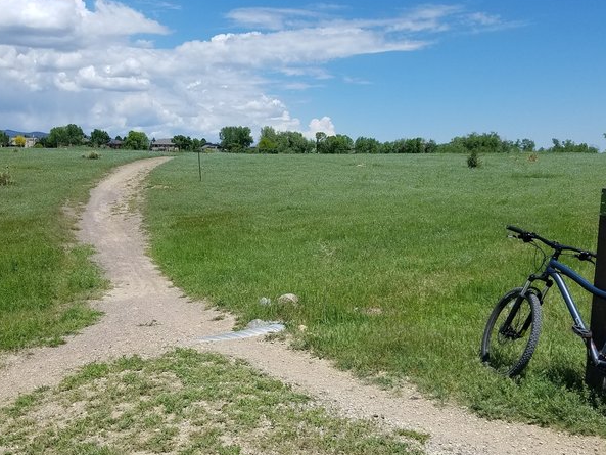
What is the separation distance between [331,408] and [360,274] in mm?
6458

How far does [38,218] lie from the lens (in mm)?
22426

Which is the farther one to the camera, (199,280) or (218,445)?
(199,280)

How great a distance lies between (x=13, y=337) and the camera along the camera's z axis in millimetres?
8664

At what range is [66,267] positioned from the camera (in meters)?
14.2

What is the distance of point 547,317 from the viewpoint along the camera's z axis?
27.8ft

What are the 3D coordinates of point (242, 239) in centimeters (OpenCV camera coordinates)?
(-171, 35, 1726)

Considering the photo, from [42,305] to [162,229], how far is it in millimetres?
10149

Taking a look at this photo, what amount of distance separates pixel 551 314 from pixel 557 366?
2641 millimetres

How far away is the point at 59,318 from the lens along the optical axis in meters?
9.86

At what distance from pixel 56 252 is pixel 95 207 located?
12652 mm

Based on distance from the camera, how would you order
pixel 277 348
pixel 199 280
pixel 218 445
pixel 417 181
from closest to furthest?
1. pixel 218 445
2. pixel 277 348
3. pixel 199 280
4. pixel 417 181

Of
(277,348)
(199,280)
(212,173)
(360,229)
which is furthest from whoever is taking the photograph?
(212,173)

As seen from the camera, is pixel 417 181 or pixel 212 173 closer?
pixel 417 181

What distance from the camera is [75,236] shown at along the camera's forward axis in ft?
64.5

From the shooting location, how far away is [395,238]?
1685cm

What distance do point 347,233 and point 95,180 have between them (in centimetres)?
2802

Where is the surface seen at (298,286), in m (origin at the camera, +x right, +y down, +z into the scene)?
(-0.08, 1.05, 10.77)

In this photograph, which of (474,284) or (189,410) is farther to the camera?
(474,284)

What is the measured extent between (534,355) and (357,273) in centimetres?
572

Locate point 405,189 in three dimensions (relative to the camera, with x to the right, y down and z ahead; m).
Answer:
(5.89, -2.17, 35.85)

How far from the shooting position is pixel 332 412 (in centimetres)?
555

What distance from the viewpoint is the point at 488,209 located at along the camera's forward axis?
24.4 meters
